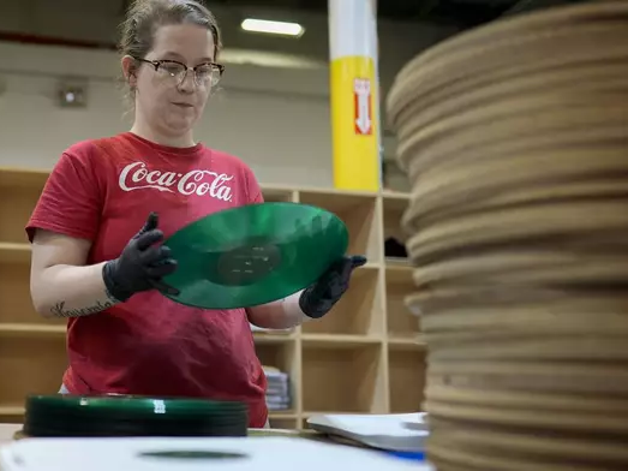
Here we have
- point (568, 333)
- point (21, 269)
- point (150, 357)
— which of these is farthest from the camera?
point (21, 269)

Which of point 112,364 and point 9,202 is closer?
point 112,364

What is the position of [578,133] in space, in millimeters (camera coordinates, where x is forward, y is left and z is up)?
(427, -145, 56)

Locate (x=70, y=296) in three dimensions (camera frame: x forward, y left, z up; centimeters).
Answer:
(112, 36, -9)

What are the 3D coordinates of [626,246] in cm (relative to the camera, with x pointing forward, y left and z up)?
(41, -16, -1)

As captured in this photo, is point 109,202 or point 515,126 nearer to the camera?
point 515,126

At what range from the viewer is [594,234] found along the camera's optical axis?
41 centimetres

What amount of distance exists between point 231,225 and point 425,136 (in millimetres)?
299

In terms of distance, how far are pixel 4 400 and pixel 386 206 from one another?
1947 mm

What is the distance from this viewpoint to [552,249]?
1.39 ft

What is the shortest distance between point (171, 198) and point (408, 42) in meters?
4.01

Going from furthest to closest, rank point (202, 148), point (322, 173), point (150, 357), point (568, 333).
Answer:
point (322, 173) → point (202, 148) → point (150, 357) → point (568, 333)

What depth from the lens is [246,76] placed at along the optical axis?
4.60 meters

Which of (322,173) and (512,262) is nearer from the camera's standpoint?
(512,262)

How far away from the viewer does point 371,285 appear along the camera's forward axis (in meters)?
3.62

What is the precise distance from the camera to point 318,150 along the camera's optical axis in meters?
4.68

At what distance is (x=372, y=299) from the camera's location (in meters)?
3.61

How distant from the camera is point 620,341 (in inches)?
15.6

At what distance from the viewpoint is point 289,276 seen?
3.02 feet

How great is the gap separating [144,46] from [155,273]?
67 centimetres

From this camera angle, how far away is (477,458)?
0.44 m

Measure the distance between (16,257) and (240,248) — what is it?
274 centimetres

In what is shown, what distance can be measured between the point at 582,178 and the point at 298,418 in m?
3.09
